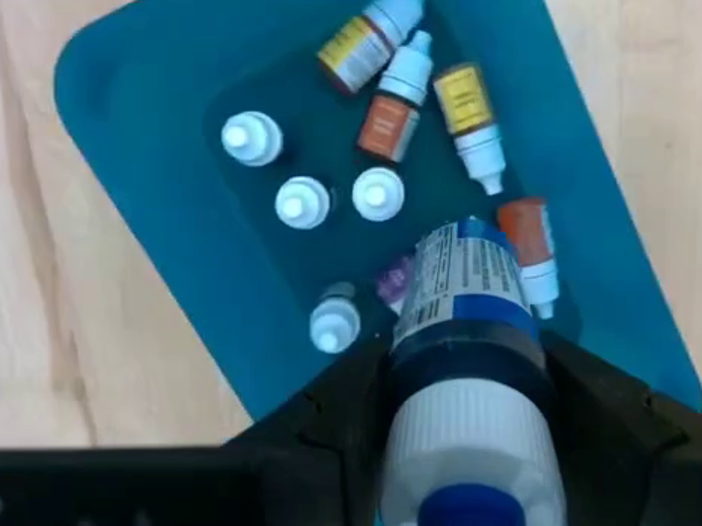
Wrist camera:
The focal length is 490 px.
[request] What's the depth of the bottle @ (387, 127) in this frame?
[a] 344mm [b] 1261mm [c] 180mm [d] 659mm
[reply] c
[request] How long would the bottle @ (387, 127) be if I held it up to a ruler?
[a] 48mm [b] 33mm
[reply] a
